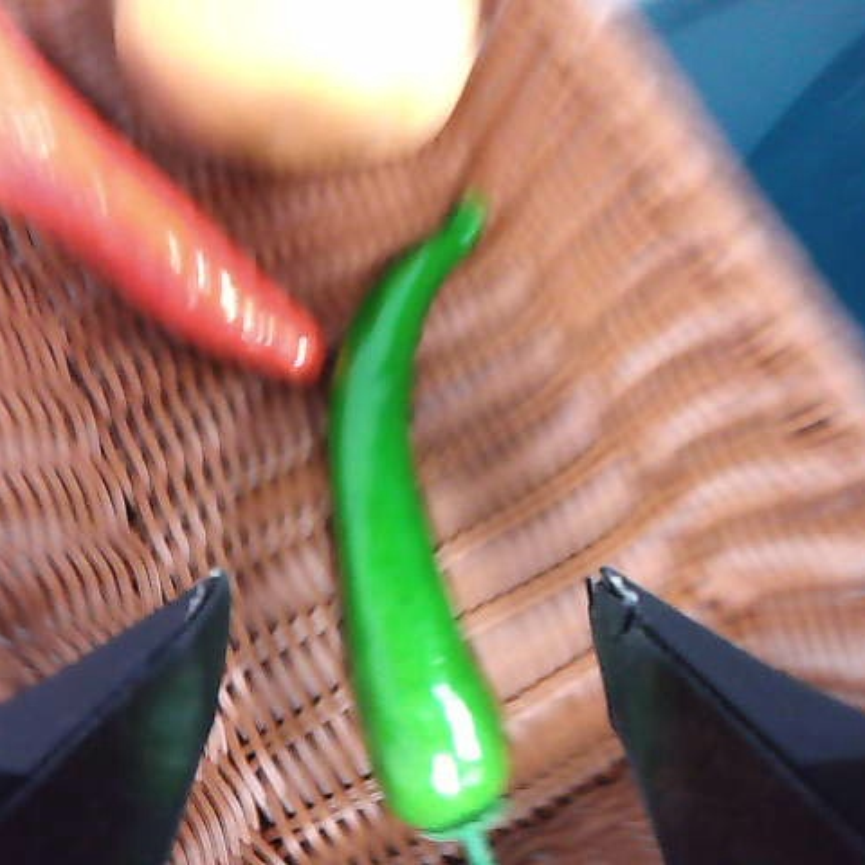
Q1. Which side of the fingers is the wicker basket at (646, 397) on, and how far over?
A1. Looks like 61 mm to the right.

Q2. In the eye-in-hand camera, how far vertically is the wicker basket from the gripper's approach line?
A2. Nudge it 5 mm up.

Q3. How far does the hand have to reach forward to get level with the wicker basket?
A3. Roughly 91 mm ahead of the tips.

